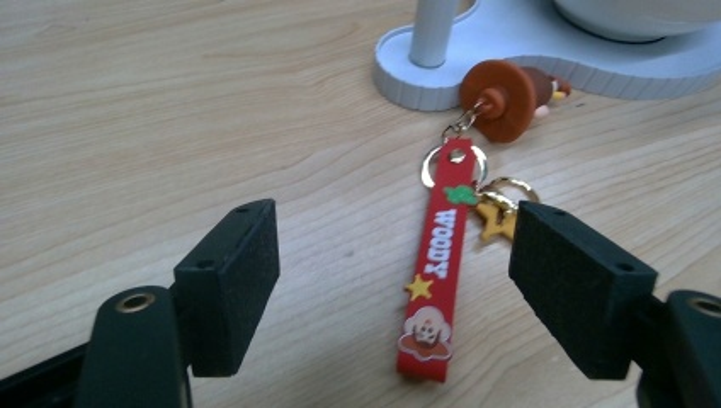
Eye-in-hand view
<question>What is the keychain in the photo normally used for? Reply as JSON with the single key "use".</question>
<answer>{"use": "holding keys together or decorating a bag"}</answer>
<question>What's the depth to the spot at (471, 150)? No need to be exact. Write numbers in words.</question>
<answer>seventeen centimetres</answer>
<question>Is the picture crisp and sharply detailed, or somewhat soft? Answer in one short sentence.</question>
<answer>The picture is somewhat soft, with fine details looking slightly blurred.</answer>
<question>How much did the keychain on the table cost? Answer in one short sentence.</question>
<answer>I can't tell its cost from the photo, as no price is visible.</answer>
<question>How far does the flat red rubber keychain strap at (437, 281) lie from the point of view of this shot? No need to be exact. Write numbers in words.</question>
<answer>fourteen centimetres</answer>
